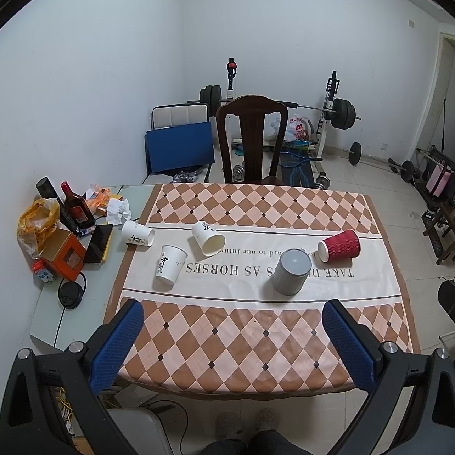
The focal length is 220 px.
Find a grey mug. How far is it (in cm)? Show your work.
Position in the image: (291, 271)
Edges: (276, 265), (306, 278)
Apparent size = √((306 − 276)² + (278 − 265)²) = 33 px
Real size ≈ 7.6 cm
Distance = focal length × real size / apparent size = 220 × 7.6 / 33 = 50.7 cm
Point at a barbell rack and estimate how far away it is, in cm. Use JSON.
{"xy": [330, 111], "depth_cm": 172.6}
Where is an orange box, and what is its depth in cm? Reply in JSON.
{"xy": [65, 255], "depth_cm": 49.8}
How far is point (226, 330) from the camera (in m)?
0.48
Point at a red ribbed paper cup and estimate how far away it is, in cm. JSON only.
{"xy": [340, 245], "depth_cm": 55.3}
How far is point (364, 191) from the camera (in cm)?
200.3
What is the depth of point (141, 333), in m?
0.47
